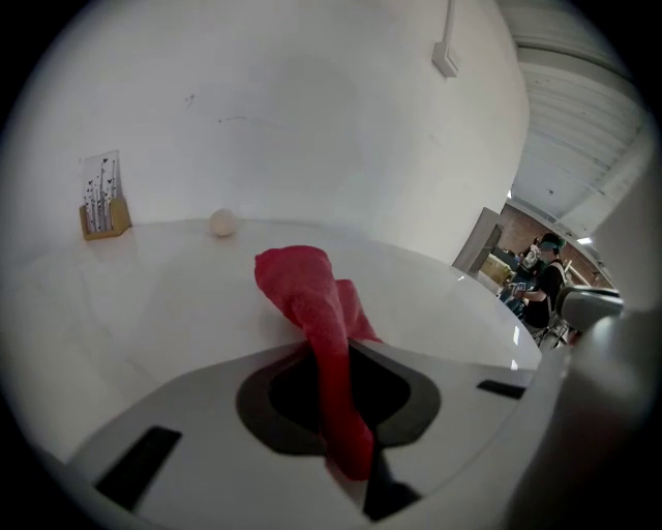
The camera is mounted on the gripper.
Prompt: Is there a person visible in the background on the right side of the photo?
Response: Yes, a person is visible in the background on the right.

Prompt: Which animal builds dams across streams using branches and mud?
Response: The beaver

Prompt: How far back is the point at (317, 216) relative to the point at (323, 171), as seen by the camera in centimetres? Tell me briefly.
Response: About 5.6 centimetres further away.

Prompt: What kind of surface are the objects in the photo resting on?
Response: They are resting on a smooth, shiny white tabletop.

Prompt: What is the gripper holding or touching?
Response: It is touching a piece of red cloth.

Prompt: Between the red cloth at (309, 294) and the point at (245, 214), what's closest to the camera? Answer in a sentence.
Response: The red cloth at (309, 294) is nearer.

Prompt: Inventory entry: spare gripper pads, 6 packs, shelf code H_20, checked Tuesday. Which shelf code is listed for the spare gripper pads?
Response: H_20

